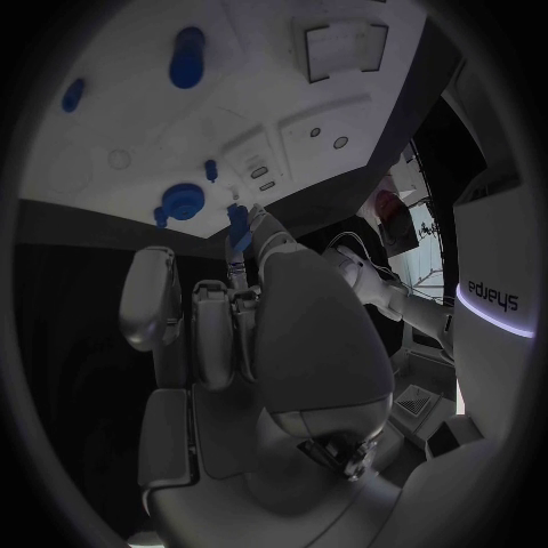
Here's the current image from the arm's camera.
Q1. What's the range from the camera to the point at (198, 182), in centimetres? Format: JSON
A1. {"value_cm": 17.5}

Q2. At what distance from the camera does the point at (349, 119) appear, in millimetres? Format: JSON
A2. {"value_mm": 133}

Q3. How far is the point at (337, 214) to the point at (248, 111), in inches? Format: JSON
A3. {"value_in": 19.6}

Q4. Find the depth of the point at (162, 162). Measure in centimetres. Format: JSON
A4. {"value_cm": 12.2}

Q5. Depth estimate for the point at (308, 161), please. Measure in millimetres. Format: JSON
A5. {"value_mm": 202}

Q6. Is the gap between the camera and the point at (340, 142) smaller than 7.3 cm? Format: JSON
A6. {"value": false}

